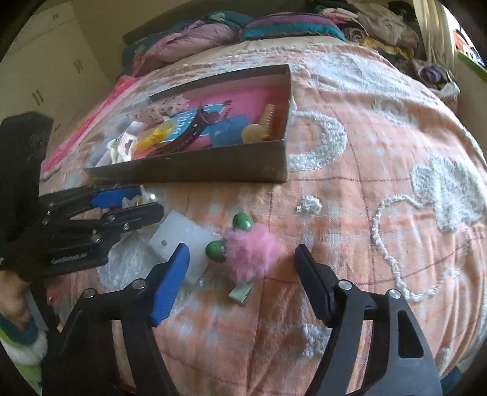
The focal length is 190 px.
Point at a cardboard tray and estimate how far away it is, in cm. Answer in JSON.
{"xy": [262, 161], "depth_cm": 13.8}
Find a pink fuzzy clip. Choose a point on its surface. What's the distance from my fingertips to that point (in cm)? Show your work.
Where the fingertips would meet: pixel (243, 251), depth ≈ 12.9 cm
Pink fuzzy clip: pixel (252, 250), depth ≈ 10.2 cm
Forward = object depth − fingertip depth = 10.2 − 12.9 = -2.7 cm
Right of the fingertips ≈ 0.5 cm
Down from the fingertips ≈ -0.8 cm
Distance = √(forward² + right² + down²) = √((-2.7)² + 0.5² + (-0.8)²) = 2.9 cm
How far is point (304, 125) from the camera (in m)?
0.188
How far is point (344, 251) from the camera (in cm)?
10.9
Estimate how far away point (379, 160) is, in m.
0.137
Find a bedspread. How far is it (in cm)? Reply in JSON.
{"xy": [383, 194], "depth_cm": 12.1}
